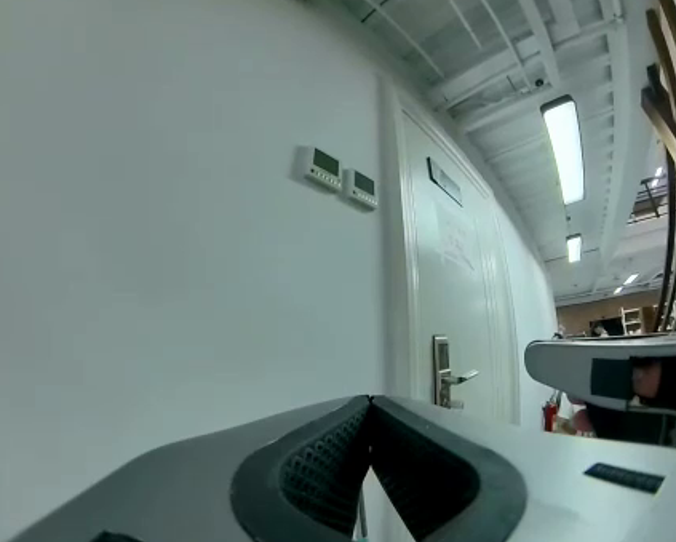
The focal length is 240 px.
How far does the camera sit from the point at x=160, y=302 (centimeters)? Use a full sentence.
The estimated depth of the point at x=160, y=302 from the camera is 27.8 centimeters.
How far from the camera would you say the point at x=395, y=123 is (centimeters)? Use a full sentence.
The point at x=395, y=123 sits 73.9 centimeters from the camera.
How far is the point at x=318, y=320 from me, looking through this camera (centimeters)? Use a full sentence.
Along the camera's viewing axis, the point at x=318, y=320 is 41.8 centimeters out.
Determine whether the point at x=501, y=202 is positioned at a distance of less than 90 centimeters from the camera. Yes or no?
no
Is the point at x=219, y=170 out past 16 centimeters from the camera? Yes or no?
yes
